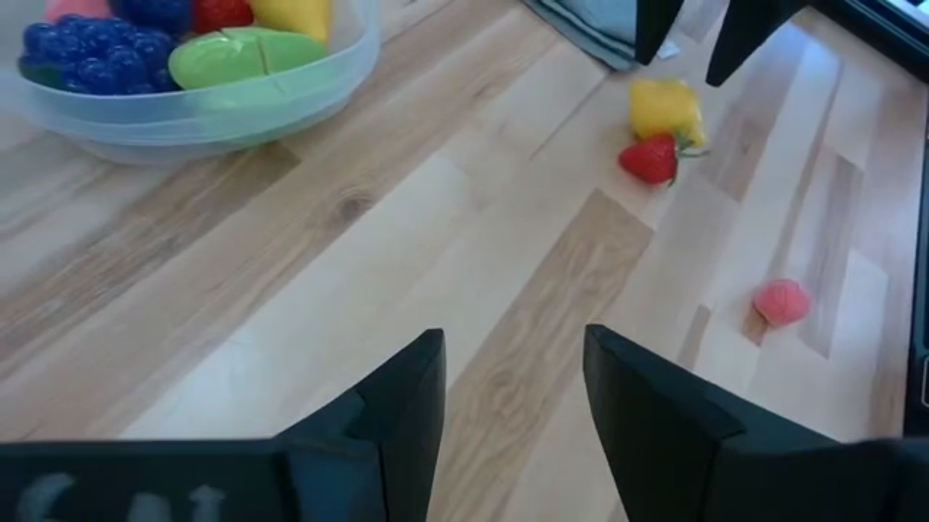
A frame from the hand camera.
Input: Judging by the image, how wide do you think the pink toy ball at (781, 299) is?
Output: 3 centimetres
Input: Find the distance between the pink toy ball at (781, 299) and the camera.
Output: 28 centimetres
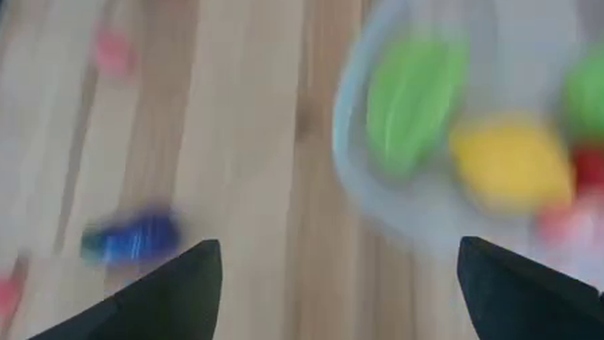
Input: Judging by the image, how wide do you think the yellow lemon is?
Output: 5 centimetres
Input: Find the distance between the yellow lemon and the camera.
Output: 20 centimetres
